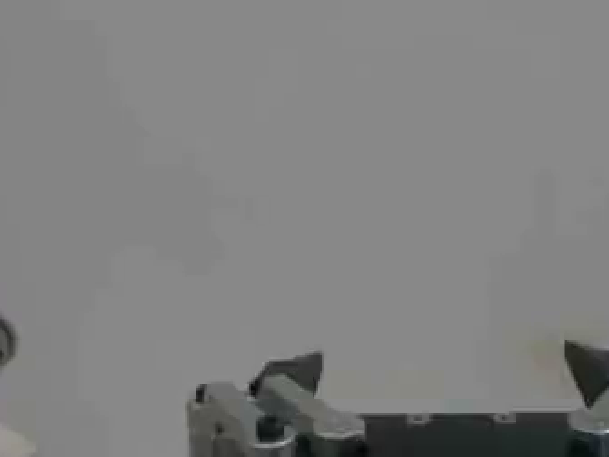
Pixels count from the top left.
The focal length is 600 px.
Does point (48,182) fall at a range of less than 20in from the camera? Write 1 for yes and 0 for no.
0

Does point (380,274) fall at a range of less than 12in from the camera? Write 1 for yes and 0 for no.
0

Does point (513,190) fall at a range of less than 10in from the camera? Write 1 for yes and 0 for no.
0

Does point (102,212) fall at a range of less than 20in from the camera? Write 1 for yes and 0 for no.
0

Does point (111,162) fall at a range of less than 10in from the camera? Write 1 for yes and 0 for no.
0

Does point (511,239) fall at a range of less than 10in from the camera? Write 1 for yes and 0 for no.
0

